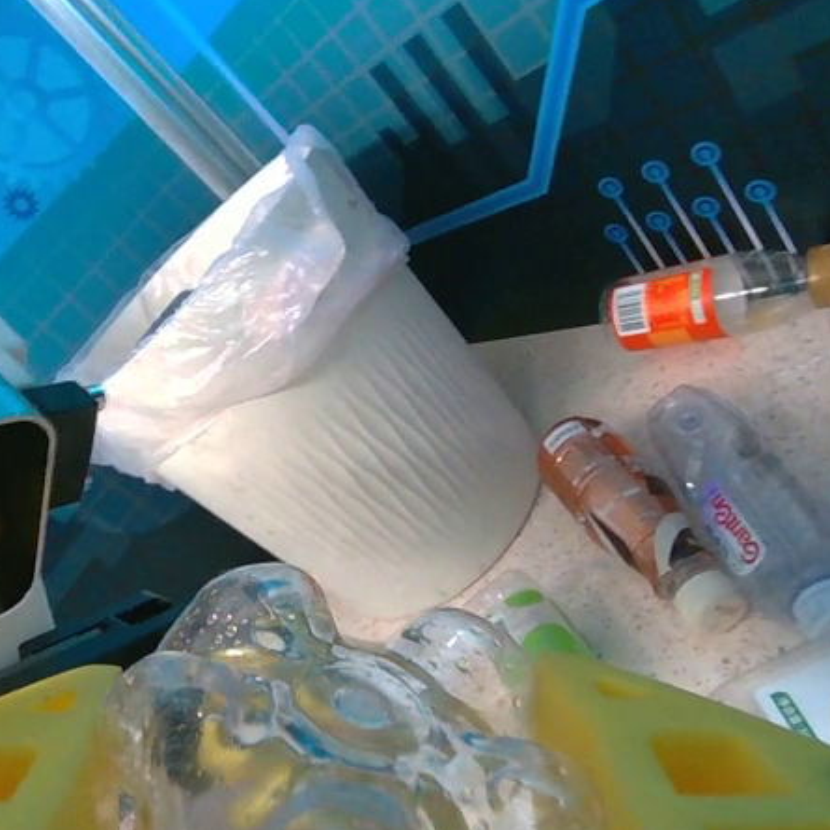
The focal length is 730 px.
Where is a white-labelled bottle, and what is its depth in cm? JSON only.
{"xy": [802, 564], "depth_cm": 33.2}
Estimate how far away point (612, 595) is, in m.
0.453
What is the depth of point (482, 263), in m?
0.684
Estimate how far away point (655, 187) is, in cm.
51.3
